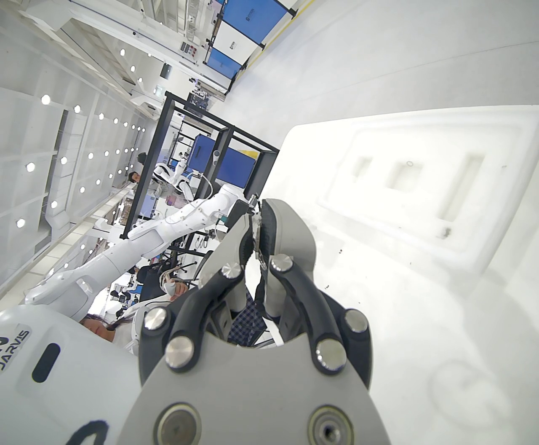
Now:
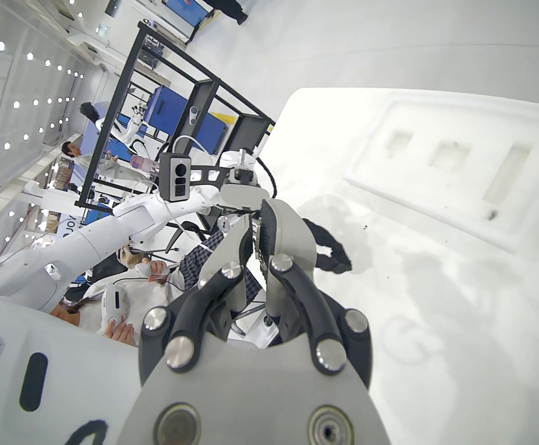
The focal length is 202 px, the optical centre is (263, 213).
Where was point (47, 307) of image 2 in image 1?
[77, 315]
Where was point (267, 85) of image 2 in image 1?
[291, 121]
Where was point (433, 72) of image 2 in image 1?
[445, 85]
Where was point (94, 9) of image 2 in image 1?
[151, 74]
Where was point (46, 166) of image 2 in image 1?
[114, 206]
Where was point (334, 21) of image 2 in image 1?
[347, 55]
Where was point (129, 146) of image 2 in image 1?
[175, 186]
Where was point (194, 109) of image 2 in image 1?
[217, 153]
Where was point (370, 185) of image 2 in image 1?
[338, 210]
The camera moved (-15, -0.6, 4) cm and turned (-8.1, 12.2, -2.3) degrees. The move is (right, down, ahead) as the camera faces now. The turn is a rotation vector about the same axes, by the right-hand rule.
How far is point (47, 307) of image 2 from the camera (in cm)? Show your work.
In image 1: (77, 315)
Lens distortion: too large to triangulate
Estimated depth ≈ 32.9 cm
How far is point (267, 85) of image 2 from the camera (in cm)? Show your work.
In image 1: (291, 121)
Lens distortion: small
With the camera's turn undone = (291, 121) rotated by (8.1, -12.2, 2.3) degrees = (253, 85)
Disparity in x = 253 - 267 = -14 px
Pixels from centre = 253 - 263 = -10 px
Depth = (focal length × move right - pixels from centre × move ahead) / disparity = (202 × (-15) - (-10) × 4) / (-14) = (-3030 - (-40)) / (-14) = -2990 / (-14) = 213.6 cm
